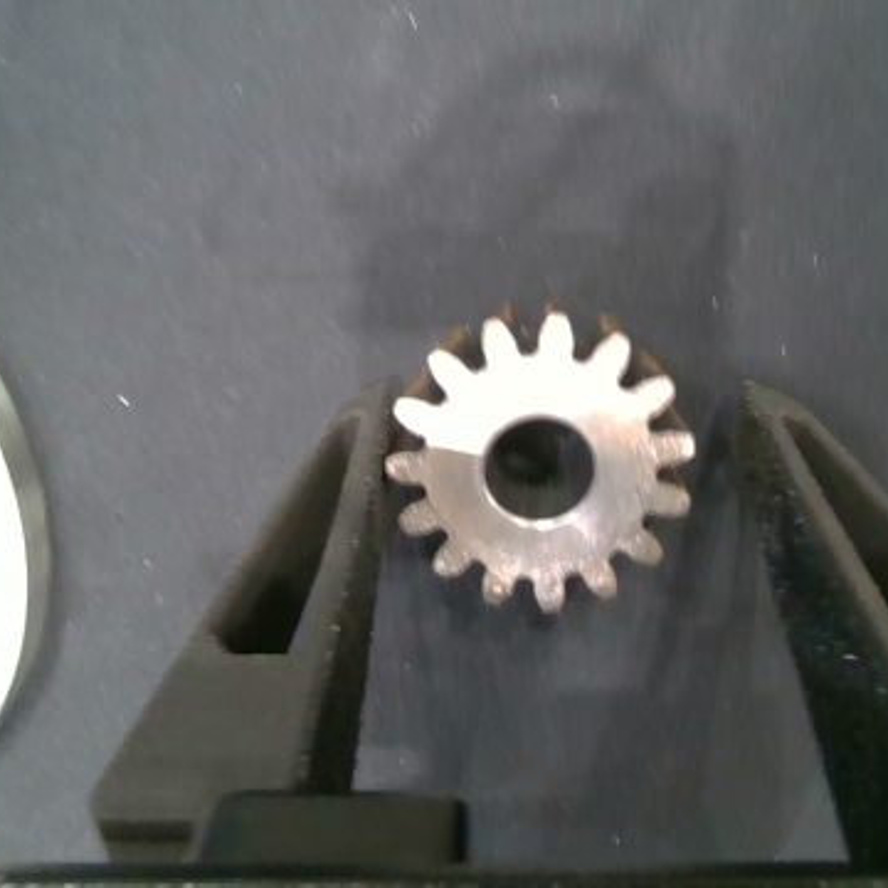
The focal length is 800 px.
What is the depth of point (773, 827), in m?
0.151
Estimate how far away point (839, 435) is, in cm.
12.9
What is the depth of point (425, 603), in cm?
14.3
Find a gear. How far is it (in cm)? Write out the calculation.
Pixel: (546, 395)
Edge pixels: (524, 577), (562, 314)
Apparent size = √((562 − 524)² + (577 − 314)²) = 266 px
Real size ≈ 3.8 cm
Depth = focal length × real size / apparent size = 800 × 3.8 / 266 = 11.4 cm
